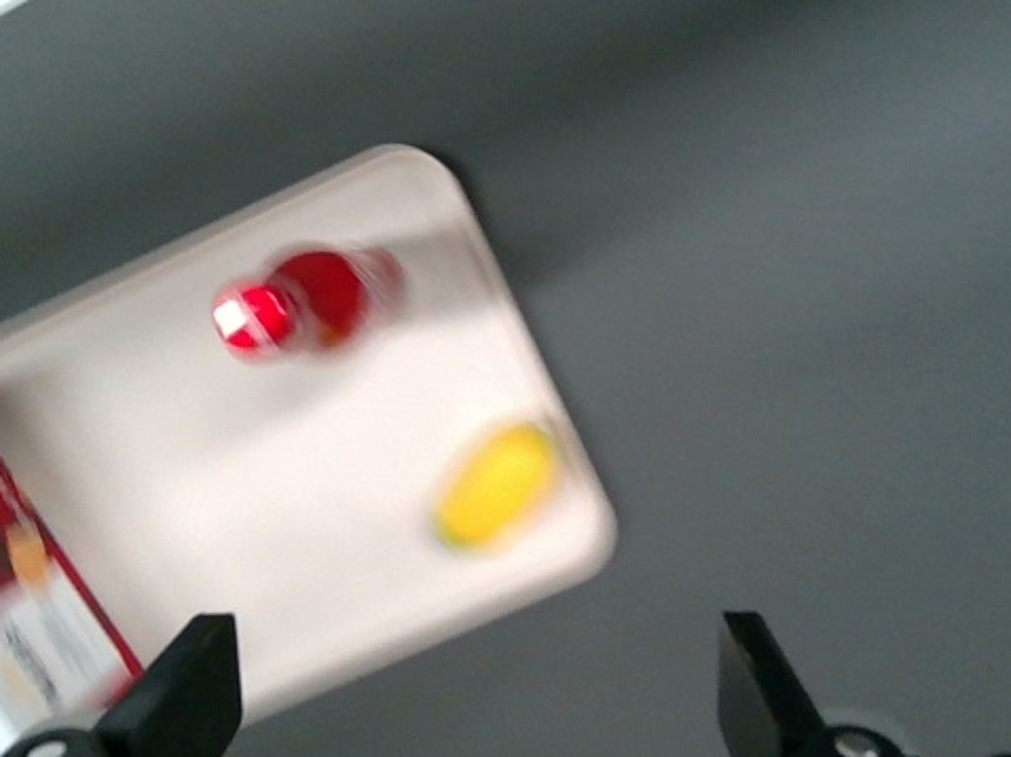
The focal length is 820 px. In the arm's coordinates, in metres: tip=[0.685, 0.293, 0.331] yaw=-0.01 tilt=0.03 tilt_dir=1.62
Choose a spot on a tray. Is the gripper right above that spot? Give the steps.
Tray: pixel (240, 540)
Spot straight below the gripper: (508, 384)
Offset right in the image ≈ -0.164 m
Offset up in the image ≈ -0.092 m
Image right, in the arm's axes = (cos(yaw), sin(yaw)) = (cos(-0.01), sin(-0.01)) = (1.000, -0.010)
Image up, in the arm's axes = (-sin(yaw), cos(yaw)) = (0.010, 1.000)
Move = offset right × image right + offset up × image up = -0.164 × (1.000, -0.010) + (-0.092) × (0.010, 1.000) = (-0.165, -0.090) m
Target = tip + move = (0.685, 0.293) + (-0.165, -0.090) = (0.520, 0.203) m
Length of the move = √((-0.165)² + (-0.090)²) = 0.188 m
Lined up (within 0.02 m)? 0.188 ≥ 0.02, so no
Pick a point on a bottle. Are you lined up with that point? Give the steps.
Bottle: pixel (303, 299)
Spot straight below the gripper: (508, 384)
Offset right in the image ≈ -0.078 m
Offset up in the image ≈ 0.057 m
Image right, in the arm's axes = (cos(yaw), sin(yaw)) = (cos(-0.01), sin(-0.01)) = (1.000, -0.010)
Image up, in the arm's axes = (-sin(yaw), cos(yaw)) = (0.010, 1.000)
Move = offset right × image right + offset up × image up = -0.078 × (1.000, -0.010) + 0.057 × (0.010, 1.000) = (-0.077, 0.058) m
Target = tip + move = (0.685, 0.293) + (-0.077, 0.058) = (0.608, 0.351) m
Length of the move = √((-0.077)² + 0.058²) = 0.096 m
Lined up (within 0.02 m)? 0.096 ≥ 0.02, so no
